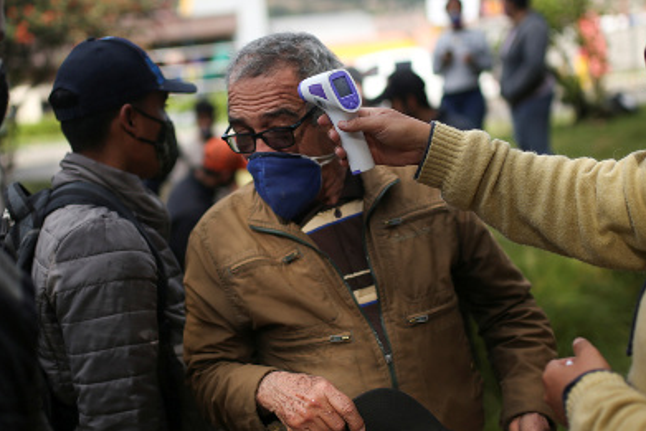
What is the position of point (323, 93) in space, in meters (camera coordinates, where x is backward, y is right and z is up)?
(-1.95, 0.00, 0.34)

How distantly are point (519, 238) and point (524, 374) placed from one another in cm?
50

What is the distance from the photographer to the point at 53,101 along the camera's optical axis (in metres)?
2.41

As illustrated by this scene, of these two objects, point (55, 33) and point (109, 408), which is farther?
point (55, 33)

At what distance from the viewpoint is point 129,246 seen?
2025 mm

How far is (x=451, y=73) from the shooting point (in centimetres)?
753

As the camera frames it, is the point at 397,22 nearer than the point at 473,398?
No

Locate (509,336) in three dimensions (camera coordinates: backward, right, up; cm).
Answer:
(-229, 60, -39)

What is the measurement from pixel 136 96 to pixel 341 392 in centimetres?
126

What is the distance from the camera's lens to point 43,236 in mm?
2063

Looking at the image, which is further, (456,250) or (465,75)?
(465,75)

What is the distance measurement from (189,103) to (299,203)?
21.0 meters

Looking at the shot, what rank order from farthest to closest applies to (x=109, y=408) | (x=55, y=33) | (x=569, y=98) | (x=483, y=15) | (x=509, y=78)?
1. (x=483, y=15)
2. (x=569, y=98)
3. (x=55, y=33)
4. (x=509, y=78)
5. (x=109, y=408)

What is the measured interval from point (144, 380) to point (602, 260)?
128 centimetres

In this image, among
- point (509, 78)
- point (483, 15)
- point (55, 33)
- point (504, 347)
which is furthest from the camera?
point (483, 15)

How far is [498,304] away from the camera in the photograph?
92.4 inches

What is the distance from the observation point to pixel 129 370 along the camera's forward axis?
77.4 inches

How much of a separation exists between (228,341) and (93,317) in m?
0.43

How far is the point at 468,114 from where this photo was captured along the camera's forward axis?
772cm

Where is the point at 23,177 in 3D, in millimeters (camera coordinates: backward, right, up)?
(-15861, -6847, 872)

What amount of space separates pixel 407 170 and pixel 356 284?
17.0 inches

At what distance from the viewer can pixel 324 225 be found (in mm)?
2166

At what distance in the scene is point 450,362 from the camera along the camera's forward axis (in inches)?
83.8
